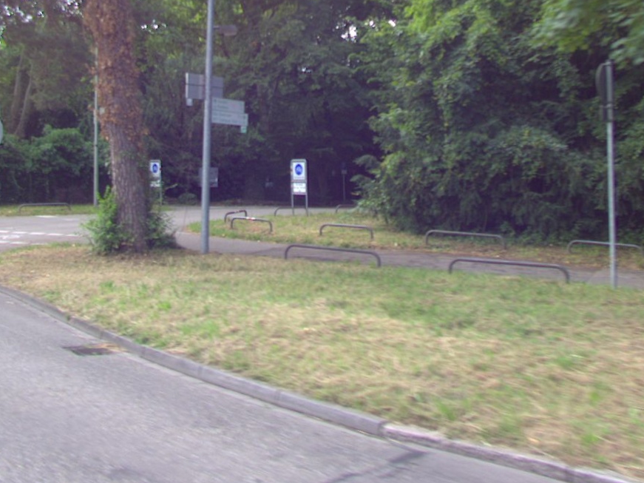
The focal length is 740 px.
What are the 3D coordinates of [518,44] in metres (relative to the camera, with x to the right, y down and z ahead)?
(5.17, -5.07, 19.53)

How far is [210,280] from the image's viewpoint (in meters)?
10.8

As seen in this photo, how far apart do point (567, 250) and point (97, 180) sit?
20180 mm

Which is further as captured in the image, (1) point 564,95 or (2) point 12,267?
(1) point 564,95

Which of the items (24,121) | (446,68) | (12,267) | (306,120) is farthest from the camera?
(24,121)

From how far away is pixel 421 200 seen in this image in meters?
19.7

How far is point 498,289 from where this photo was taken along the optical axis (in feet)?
35.6

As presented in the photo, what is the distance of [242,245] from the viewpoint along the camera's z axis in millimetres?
18474

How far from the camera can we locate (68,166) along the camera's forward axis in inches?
1160

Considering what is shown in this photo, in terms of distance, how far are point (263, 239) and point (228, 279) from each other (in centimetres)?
877

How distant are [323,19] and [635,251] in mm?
24347

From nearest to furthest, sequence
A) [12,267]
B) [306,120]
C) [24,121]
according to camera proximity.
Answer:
[12,267], [306,120], [24,121]

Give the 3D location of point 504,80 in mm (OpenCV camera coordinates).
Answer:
(4571, -3955, 18678)

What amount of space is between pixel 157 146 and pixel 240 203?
23200 millimetres

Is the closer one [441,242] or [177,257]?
[177,257]

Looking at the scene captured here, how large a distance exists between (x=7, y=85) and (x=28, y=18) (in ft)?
92.5

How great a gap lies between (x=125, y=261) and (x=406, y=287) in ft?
19.0

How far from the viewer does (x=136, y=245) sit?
1428 cm

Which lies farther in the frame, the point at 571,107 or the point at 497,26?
the point at 497,26

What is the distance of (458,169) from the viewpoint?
59.2 ft

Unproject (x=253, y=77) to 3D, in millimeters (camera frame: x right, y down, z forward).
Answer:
(-3592, -8333, 37804)

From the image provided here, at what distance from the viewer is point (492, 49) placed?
708 inches

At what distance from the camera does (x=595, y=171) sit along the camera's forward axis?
55.9ft
